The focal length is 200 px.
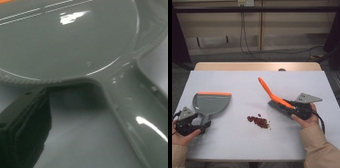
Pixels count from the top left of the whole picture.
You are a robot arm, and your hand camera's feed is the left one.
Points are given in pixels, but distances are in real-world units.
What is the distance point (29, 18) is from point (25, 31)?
17 millimetres

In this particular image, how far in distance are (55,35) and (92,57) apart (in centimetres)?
4.1

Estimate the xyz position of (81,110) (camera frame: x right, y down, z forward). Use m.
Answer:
(-0.001, 0.018, 0.135)

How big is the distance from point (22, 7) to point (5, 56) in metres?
0.059

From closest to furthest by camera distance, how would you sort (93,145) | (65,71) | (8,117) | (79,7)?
(8,117), (93,145), (65,71), (79,7)

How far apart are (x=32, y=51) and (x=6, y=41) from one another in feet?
0.086

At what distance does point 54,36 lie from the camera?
0.580ft

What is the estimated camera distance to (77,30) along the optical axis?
0.590 feet

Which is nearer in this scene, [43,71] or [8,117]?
[8,117]

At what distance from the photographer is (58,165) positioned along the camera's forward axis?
116 mm

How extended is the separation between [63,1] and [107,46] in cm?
7.4

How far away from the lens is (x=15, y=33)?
0.181 m

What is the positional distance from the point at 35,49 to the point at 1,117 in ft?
0.349

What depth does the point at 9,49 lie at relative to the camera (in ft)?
0.563

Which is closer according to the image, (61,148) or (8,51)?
(61,148)

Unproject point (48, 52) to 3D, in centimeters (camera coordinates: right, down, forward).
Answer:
(-2.8, -2.6, 16.7)

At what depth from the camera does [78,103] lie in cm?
13.8

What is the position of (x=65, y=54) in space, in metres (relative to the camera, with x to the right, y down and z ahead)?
(-0.014, -0.024, 0.165)

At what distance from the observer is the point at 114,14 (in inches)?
7.51

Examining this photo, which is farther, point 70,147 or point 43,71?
point 43,71

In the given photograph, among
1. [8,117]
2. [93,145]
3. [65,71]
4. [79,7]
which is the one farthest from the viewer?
[79,7]

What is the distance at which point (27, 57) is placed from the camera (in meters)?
0.165

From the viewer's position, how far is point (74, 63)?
6.25 inches
